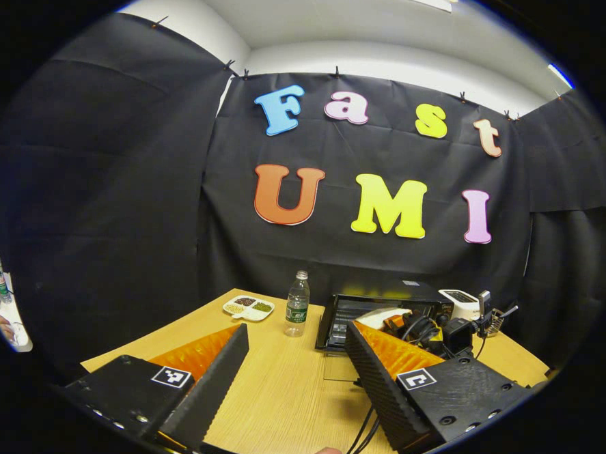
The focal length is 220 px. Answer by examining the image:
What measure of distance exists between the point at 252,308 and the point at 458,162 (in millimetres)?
1254

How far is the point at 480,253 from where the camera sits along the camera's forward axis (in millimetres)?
833

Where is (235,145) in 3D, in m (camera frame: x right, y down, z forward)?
(-0.335, -0.460, 0.982)

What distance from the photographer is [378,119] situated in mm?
966

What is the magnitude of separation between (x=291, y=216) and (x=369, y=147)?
542 millimetres

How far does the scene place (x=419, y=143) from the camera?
937 millimetres

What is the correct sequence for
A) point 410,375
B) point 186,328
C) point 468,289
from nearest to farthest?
point 410,375 < point 186,328 < point 468,289

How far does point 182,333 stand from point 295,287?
0.354 metres

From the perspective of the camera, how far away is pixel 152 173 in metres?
0.695

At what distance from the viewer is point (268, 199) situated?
3.221 feet

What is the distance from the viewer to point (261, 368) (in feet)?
1.297

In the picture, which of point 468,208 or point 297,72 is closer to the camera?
point 468,208

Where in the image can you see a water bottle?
[296,304]

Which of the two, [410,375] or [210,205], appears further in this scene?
[210,205]

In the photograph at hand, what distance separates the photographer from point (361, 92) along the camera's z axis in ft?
3.176

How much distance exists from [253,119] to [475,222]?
128.5 cm

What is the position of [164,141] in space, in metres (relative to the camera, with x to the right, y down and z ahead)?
(-0.578, -0.409, 0.712)

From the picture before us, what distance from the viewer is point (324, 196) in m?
0.979

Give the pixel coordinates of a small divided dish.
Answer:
[249, 308]
